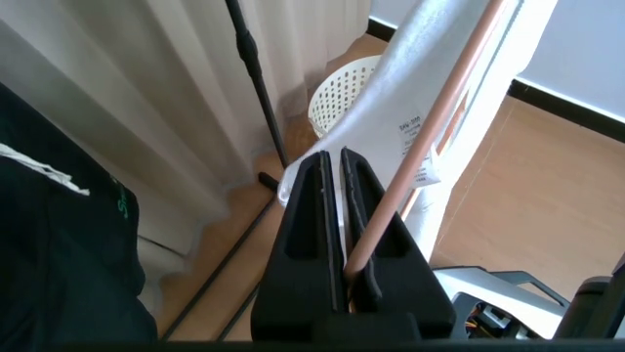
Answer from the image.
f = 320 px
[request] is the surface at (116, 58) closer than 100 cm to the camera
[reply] Yep.
